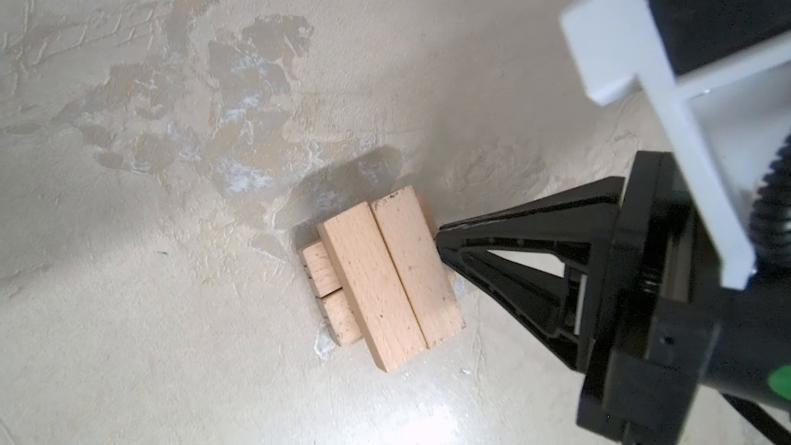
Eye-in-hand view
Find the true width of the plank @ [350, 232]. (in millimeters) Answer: 27 mm
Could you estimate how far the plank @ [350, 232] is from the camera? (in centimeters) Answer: 19.3 cm
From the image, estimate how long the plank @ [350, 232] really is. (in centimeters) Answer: 7.4 cm
